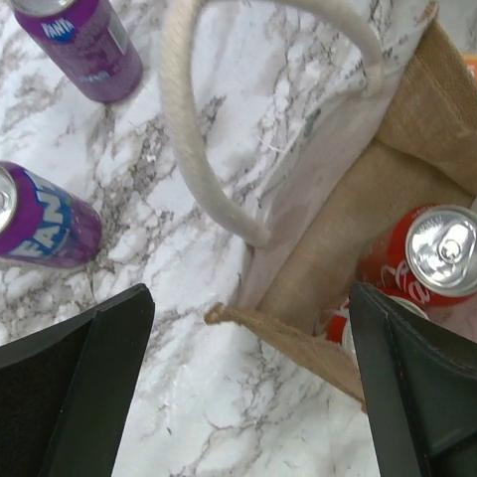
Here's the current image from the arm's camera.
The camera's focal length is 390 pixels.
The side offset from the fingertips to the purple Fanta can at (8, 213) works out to 15.5 cm to the left.
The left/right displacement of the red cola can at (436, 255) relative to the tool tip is 10.6 cm to the right.
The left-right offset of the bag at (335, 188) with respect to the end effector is 6.9 cm to the right.
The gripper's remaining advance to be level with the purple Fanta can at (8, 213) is 8.9 cm.
